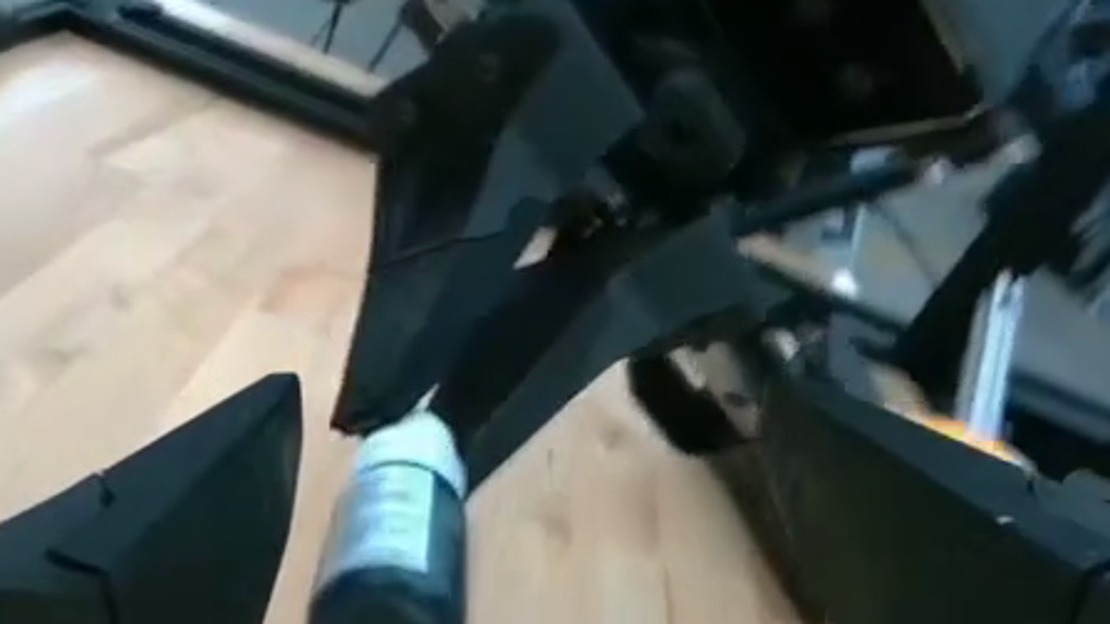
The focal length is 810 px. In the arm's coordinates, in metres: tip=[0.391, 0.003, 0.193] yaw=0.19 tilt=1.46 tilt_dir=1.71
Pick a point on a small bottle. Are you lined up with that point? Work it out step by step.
Small bottle: pixel (385, 622)
Going straight down, the gripper lands at: (488, 479)
Error right in the picture ≈ -0.014 m
Error up in the picture ≈ -0.029 m
Picture right, in the arm's axes = (cos(yaw), sin(yaw)) = (cos(0.19), sin(0.19)) = (0.982, 0.189)
Picture up, in the arm's axes = (-sin(yaw), cos(yaw)) = (-0.189, 0.982)
Move = error right × picture right + error up × picture up = -0.014 × (0.982, 0.189) + (-0.029) × (-0.189, 0.982) = (-0.008, -0.031) m
New position = tip + move = (0.391, 0.003) + (-0.008, -0.031) = (0.383, -0.028) m
Length of the move = √((-0.008)² + (-0.031)²) = 0.032 m
Lined up (within 0.02 m)? 0.032 ≥ 0.02, so no
